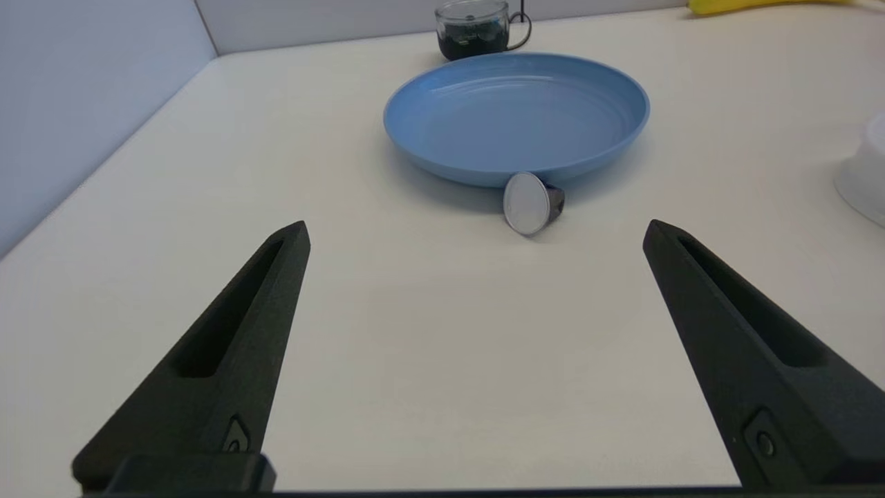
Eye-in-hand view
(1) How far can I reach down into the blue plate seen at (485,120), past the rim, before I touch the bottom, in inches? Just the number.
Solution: 0.9
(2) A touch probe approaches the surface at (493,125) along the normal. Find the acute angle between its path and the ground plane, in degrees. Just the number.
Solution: 88
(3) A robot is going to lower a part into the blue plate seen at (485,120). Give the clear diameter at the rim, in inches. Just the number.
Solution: 7.6
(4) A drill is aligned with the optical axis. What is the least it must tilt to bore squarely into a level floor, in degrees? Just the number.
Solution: 48
